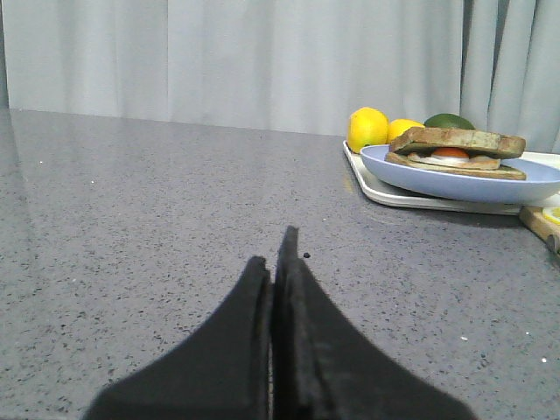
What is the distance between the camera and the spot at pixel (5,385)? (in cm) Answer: 20.4 centimeters
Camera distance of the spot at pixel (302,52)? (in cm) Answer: 73.4 centimeters
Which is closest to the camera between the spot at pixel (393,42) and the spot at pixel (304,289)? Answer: the spot at pixel (304,289)
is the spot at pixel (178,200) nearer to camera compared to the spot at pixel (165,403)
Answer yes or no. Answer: no
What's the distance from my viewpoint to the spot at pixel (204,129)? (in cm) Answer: 75.7 centimeters
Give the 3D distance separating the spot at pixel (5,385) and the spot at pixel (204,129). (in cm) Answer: 58.9 centimeters
